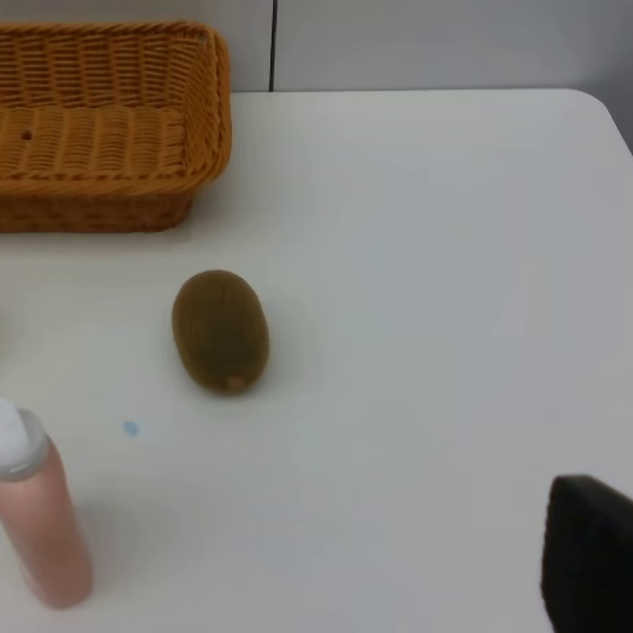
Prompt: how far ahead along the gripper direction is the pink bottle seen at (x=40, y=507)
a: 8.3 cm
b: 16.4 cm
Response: b

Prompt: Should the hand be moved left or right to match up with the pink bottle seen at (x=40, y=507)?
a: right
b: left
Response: b

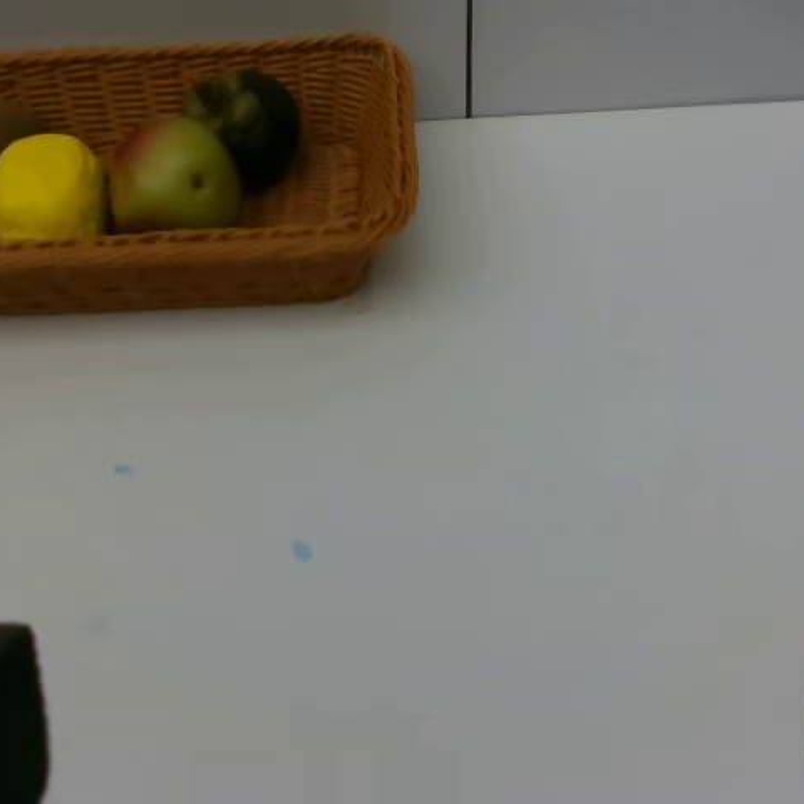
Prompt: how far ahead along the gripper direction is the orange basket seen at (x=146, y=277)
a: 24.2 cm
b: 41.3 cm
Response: b

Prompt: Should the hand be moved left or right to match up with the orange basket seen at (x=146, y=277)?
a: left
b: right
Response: a

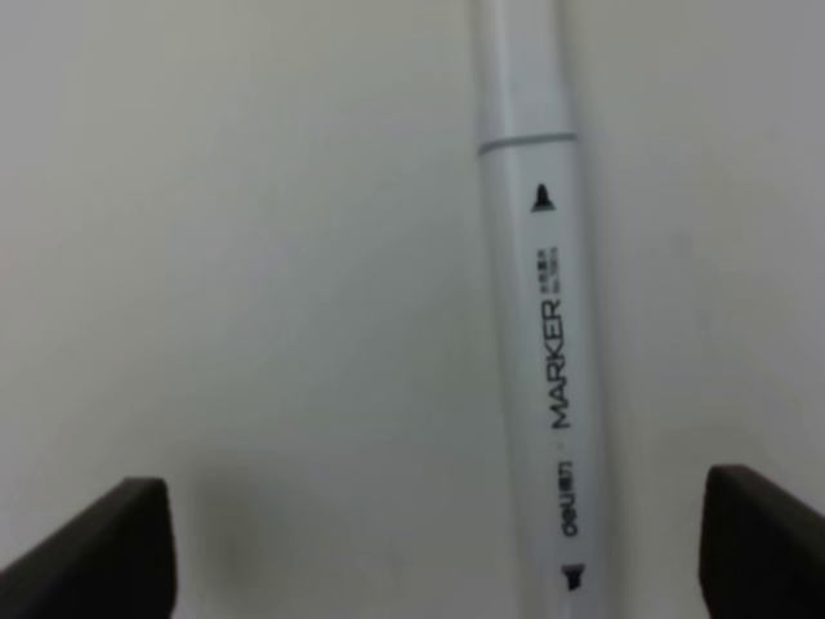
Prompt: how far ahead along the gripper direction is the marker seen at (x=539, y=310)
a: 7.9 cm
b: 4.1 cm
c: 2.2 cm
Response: c

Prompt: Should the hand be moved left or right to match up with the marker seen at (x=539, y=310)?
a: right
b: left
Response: a

